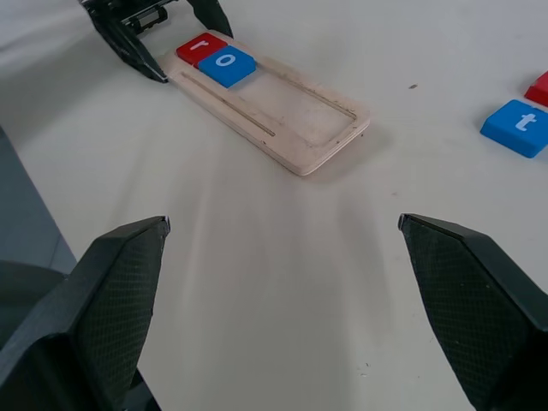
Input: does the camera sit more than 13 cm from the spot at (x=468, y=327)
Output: No
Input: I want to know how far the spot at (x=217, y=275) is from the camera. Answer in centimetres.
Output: Depth: 17.6 cm.
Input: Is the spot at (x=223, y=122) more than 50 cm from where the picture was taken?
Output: No
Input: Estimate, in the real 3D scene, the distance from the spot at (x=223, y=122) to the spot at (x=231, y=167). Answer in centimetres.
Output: I'd say 4.1 cm.
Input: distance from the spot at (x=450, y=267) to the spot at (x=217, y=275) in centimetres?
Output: 12.3 cm
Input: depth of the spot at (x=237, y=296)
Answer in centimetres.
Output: 16.7 cm or so.
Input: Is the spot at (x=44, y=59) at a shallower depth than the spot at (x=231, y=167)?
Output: No
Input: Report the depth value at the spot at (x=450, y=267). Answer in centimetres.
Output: It's roughly 7.7 cm from the lens.
